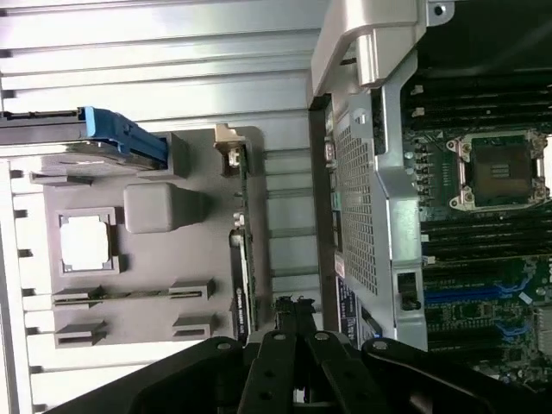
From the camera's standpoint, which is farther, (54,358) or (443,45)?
(54,358)

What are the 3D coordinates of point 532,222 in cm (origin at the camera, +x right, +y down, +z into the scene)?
(25.0, 1.1, 32.6)

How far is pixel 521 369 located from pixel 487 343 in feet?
0.143

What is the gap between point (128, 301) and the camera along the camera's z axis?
0.337 meters

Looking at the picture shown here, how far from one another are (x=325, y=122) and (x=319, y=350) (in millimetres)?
258

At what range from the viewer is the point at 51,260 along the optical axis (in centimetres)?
33.6

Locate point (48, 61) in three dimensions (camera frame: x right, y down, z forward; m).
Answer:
(-0.229, -0.151, 0.340)

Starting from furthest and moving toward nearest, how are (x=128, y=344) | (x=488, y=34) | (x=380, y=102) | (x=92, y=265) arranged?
1. (x=128, y=344)
2. (x=92, y=265)
3. (x=488, y=34)
4. (x=380, y=102)

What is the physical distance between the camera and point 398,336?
176mm

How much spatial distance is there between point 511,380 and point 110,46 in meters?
0.522

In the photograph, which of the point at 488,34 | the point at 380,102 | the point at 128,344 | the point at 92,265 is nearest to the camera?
the point at 380,102

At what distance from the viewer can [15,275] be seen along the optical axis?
343 millimetres

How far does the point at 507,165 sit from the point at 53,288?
46.3 cm

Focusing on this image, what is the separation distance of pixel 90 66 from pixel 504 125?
0.413 metres

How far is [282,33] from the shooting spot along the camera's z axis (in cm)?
33.7

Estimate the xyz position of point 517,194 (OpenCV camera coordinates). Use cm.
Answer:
(23.5, -1.6, 32.5)

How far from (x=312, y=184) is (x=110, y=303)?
9.23 inches

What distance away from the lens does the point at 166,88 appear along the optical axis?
0.340 m

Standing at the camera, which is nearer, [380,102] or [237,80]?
[380,102]

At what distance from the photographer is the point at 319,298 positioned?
0.345 meters

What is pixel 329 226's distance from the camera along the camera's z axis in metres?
0.328

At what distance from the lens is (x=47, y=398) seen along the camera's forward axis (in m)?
0.348
